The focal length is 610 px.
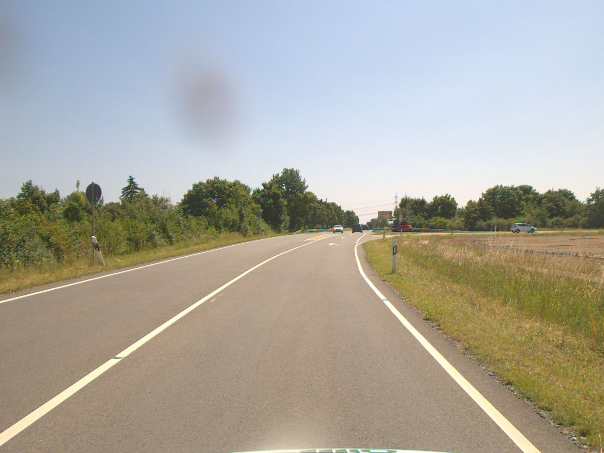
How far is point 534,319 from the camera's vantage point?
10.1m

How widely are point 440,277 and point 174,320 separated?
10.1m

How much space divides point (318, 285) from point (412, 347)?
7.76m

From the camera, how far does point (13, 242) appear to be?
19.6 metres

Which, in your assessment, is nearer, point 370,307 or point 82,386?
point 82,386

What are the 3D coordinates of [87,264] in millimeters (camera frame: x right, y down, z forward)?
(-7802, 1331, 22378)

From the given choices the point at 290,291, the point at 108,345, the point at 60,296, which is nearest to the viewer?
the point at 108,345

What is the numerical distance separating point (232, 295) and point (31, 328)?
4852 millimetres

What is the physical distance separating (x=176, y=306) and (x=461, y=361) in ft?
19.5

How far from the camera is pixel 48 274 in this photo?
1851 cm

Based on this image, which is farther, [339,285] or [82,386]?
[339,285]

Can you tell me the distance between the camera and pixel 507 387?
5.72m

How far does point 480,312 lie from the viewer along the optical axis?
10.8m

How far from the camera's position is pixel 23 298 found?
40.2 feet

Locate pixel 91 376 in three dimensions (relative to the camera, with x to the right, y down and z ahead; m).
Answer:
(-2.08, 1.42, 6.09)

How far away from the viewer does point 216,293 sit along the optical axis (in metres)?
13.4

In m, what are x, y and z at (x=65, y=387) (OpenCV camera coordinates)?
(-2.17, 1.41, 5.64)

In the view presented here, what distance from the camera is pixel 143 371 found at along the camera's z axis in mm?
6334

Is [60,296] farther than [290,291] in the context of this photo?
No

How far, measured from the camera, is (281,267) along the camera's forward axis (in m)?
21.8

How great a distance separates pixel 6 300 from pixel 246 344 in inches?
248

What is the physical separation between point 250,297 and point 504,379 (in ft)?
24.4

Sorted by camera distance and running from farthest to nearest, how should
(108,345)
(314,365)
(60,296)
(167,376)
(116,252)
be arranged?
(116,252), (60,296), (108,345), (314,365), (167,376)
